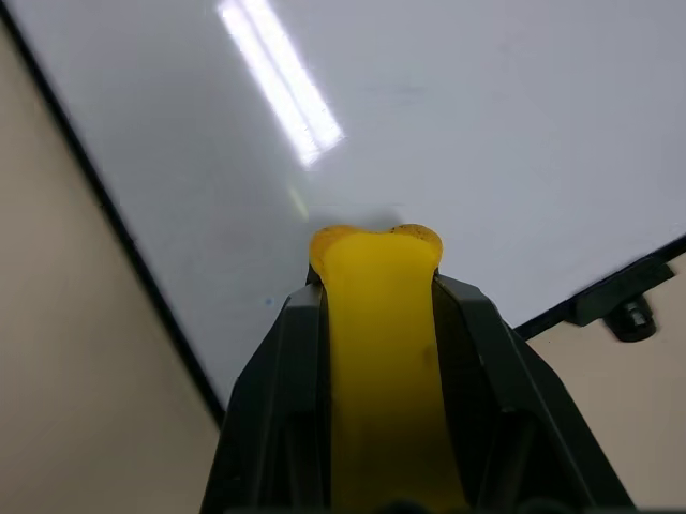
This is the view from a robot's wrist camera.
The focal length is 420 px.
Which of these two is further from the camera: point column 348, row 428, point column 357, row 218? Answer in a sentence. Of point column 348, row 428 and point column 357, row 218, the more remote from the camera is point column 357, row 218.
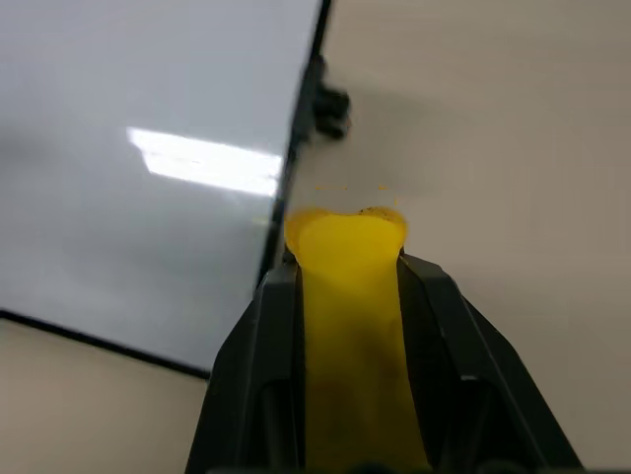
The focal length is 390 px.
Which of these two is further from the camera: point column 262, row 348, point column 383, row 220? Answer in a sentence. Of point column 262, row 348 and point column 383, row 220, the more remote from the camera is point column 383, row 220.
